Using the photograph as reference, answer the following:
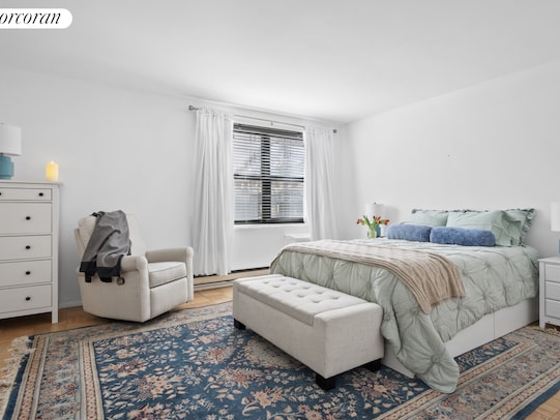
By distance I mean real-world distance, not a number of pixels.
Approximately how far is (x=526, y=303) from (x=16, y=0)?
15.3ft

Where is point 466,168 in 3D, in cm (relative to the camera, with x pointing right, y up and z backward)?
(224, 50, -391)

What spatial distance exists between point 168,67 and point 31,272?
7.62 ft

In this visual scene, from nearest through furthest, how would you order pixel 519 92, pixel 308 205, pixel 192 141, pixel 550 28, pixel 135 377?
pixel 135 377 < pixel 550 28 < pixel 519 92 < pixel 192 141 < pixel 308 205

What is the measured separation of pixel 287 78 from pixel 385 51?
1.10m

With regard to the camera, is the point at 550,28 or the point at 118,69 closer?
the point at 550,28

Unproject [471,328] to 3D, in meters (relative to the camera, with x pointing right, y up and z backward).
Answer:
(1.40, -0.86, -2.37)

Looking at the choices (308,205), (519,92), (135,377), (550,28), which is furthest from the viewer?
(308,205)

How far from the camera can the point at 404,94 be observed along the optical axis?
418cm

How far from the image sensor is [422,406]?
1.74 metres

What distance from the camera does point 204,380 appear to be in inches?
81.3

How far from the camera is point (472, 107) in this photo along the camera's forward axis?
12.6 ft

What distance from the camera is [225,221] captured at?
14.8 ft

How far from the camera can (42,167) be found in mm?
3606

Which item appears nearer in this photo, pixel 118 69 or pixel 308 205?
pixel 118 69

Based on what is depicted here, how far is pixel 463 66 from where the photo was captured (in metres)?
3.31

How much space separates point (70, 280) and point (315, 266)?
9.00 ft

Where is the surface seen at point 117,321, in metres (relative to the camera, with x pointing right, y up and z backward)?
(-1.54, -1.06, -3.21)

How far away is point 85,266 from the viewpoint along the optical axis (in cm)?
307

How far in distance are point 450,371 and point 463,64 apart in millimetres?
2896

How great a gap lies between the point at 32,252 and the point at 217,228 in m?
1.98

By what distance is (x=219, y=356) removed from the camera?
7.86 feet

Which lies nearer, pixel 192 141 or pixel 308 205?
pixel 192 141
